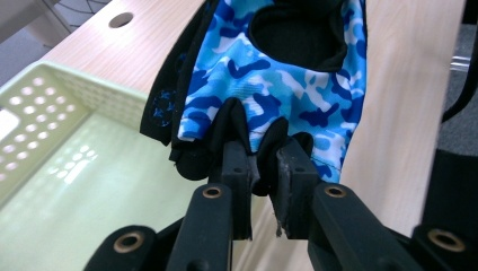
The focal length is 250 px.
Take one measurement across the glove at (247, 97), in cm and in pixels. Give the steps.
Actual size ≈ 10.4 cm
Endpoints: (149, 97), (363, 97)
Size in the image = 363 - 149 = 214 px
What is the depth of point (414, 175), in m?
0.215
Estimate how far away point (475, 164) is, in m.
0.312
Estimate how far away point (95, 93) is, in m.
0.263
